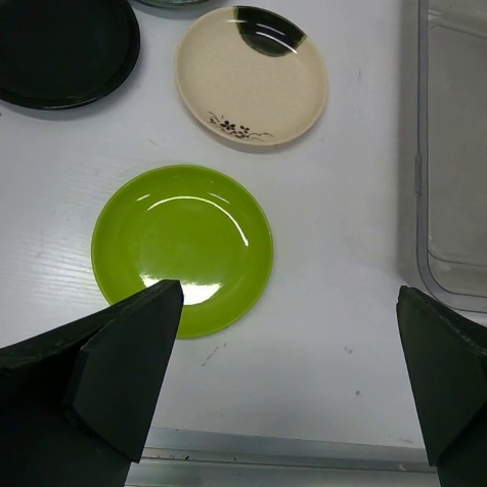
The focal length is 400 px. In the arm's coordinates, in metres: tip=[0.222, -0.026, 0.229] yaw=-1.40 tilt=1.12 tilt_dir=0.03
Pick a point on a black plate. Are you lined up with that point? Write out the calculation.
Black plate: at (52, 44)
Going straight down, the gripper lands at: (229, 317)
Error right in the image ≈ -0.169 m
Error up in the image ≈ 0.238 m
Image right, in the arm's axes = (cos(yaw), sin(yaw)) = (cos(-1.40), sin(-1.40)) = (0.170, -0.985)
Image up, in the arm's axes = (-sin(yaw), cos(yaw)) = (0.985, 0.170)
Move = error right * image right + error up * image up = -0.169 * (0.170, -0.985) + 0.238 * (0.985, 0.170) = (0.206, 0.207) m
Target = tip + move = (0.222, -0.026) + (0.206, 0.207) = (0.428, 0.181) m
Length of the move = sqrt(0.206^2 + 0.207^2) = 0.292 m
Lined up (within 0.02 m)? 0.292 >= 0.02, so no
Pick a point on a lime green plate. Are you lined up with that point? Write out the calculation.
Lime green plate: at (183, 247)
Going straight down, the gripper lands at: (229, 317)
Error right in the image ≈ -0.043 m
Error up in the image ≈ 0.061 m
Image right, in the arm's axes = (cos(yaw), sin(yaw)) = (cos(-1.40), sin(-1.40)) = (0.170, -0.985)
Image up, in the arm's axes = (-sin(yaw), cos(yaw)) = (0.985, 0.170)
Move = error right * image right + error up * image up = -0.043 * (0.170, -0.985) + 0.061 * (0.985, 0.170) = (0.053, 0.053) m
Target = tip + move = (0.222, -0.026) + (0.053, 0.053) = (0.275, 0.027) m
Length of the move = sqrt(0.053^2 + 0.053^2) = 0.075 m
Lined up (within 0.02 m)? 0.075 >= 0.02, so no
